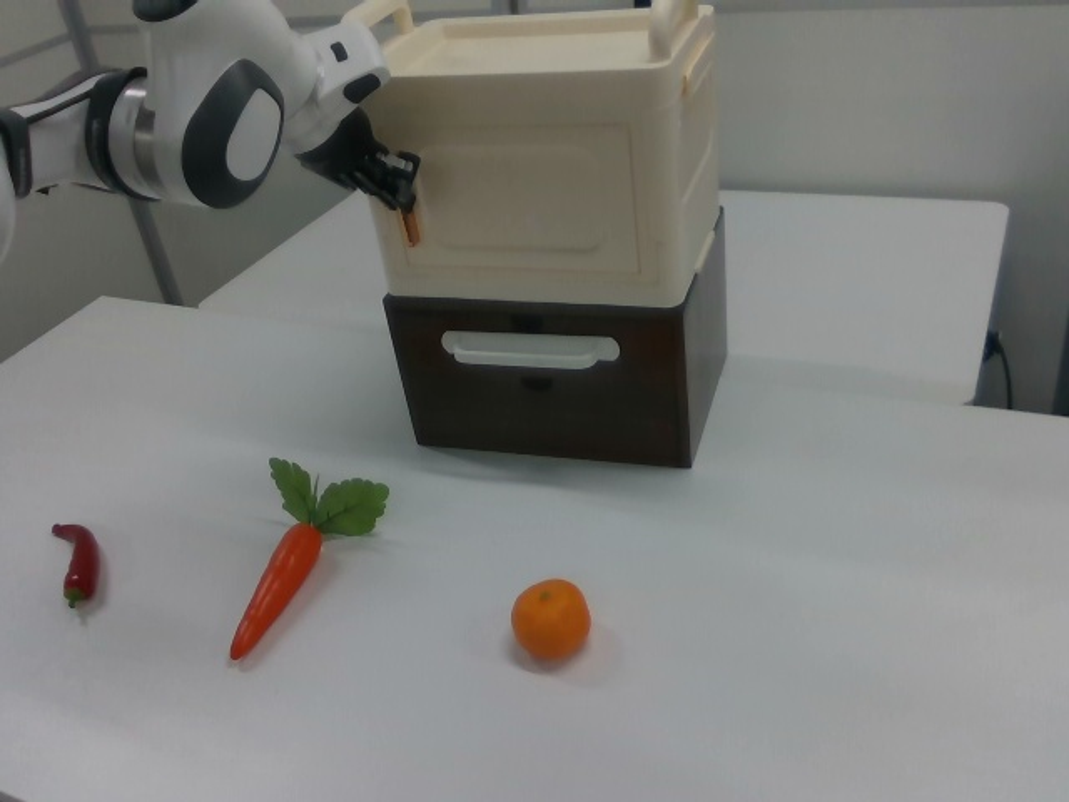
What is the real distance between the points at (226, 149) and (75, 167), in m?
0.13
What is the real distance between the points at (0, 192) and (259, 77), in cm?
24.1
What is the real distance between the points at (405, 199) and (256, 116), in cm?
27.6
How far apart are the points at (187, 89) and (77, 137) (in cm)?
10.9
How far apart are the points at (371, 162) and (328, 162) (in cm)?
4.7
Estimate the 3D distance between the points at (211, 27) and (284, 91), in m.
0.09
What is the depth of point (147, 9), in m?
0.75
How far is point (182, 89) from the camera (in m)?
0.75
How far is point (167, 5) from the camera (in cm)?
73.9
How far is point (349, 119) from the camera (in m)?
0.91
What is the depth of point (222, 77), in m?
0.76
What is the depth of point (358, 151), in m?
0.93
